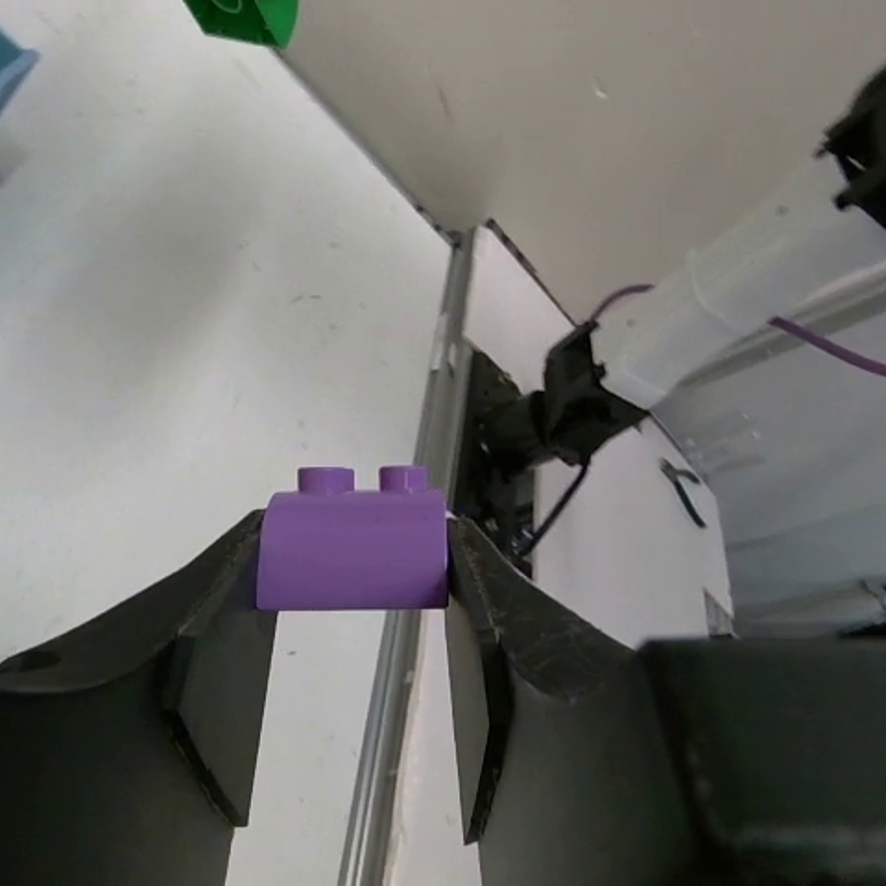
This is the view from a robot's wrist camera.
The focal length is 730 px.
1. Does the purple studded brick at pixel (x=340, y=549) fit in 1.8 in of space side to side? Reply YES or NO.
YES.
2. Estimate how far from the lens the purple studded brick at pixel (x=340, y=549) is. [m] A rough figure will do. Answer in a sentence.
The purple studded brick at pixel (x=340, y=549) sits 0.12 m from the camera.
